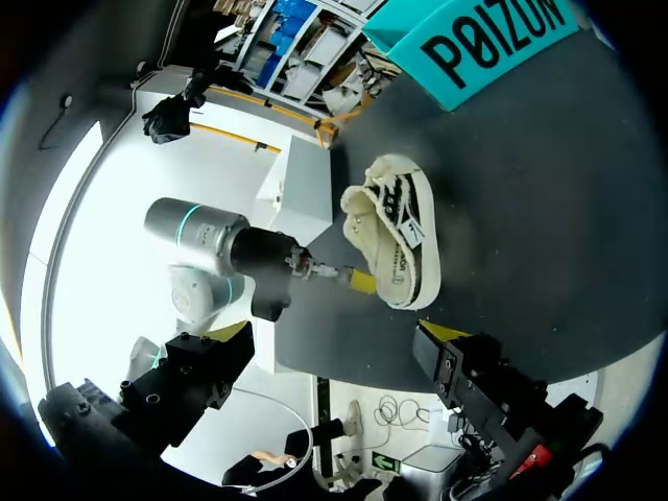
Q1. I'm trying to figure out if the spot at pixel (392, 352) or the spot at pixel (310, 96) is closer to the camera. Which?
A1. the spot at pixel (392, 352)

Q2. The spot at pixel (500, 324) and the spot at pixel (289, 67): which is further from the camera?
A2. the spot at pixel (289, 67)

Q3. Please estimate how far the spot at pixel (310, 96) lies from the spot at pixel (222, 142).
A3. 122 cm

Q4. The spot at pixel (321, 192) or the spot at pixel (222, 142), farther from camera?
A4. the spot at pixel (222, 142)

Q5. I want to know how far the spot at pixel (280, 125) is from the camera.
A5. 199 cm

